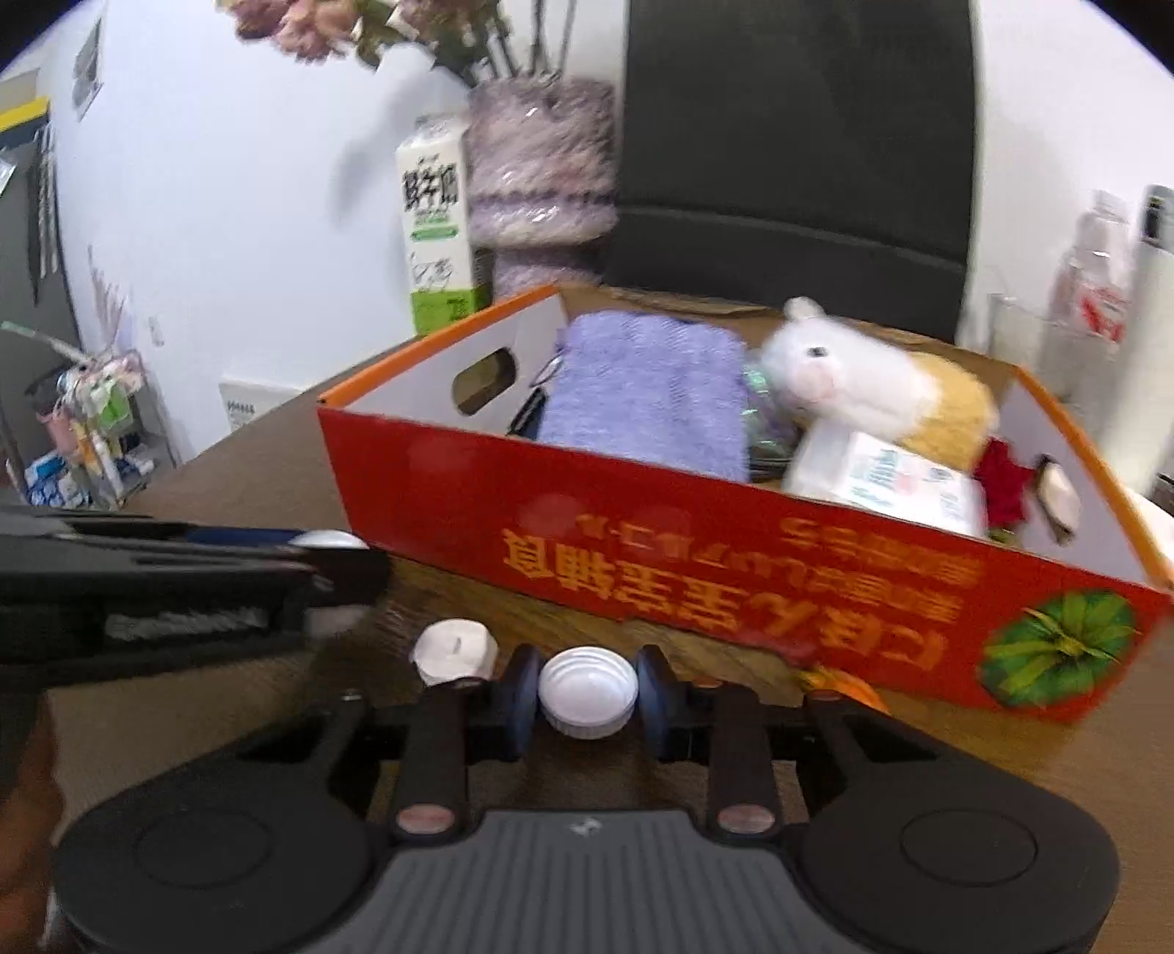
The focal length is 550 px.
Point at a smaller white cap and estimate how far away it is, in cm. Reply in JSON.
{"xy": [587, 689], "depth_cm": 11.9}
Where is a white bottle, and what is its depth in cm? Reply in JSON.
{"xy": [888, 478], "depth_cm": 19.2}
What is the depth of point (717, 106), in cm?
28.0
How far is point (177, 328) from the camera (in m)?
0.962
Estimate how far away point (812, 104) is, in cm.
25.1
